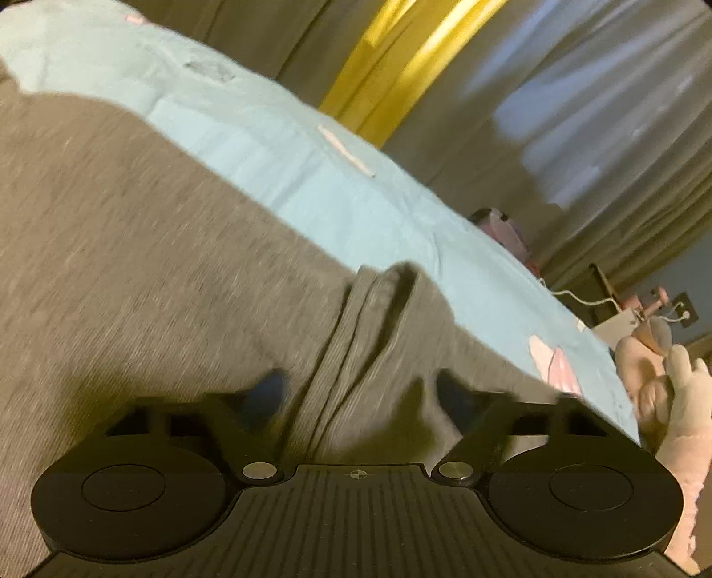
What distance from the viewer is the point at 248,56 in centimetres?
73.6

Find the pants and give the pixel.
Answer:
[351,355]

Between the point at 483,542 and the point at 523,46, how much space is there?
1077 mm

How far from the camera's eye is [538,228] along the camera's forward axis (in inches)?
46.79

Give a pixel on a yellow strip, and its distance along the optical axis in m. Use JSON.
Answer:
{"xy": [400, 66], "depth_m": 0.790}

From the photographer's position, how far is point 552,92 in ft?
2.54

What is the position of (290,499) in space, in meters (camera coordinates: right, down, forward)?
(-0.012, 0.038, 0.053)

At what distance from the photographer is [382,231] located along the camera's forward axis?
11.33 inches

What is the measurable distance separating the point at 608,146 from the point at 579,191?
0.23 metres

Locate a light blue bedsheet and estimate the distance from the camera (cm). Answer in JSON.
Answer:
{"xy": [311, 177], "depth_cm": 26.0}

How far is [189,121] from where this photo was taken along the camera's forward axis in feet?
0.72

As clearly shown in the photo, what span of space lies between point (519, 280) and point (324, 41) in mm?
830

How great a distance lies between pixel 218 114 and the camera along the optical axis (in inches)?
9.88

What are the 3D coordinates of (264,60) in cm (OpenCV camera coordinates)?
(-25.9, -66.7, 74.8)

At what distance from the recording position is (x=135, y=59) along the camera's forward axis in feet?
0.73

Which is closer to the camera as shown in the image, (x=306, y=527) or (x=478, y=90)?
(x=306, y=527)

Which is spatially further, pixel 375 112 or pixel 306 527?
pixel 375 112

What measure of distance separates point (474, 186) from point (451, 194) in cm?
9.3

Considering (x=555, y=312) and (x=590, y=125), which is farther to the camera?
(x=590, y=125)

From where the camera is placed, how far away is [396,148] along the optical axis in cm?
96.2
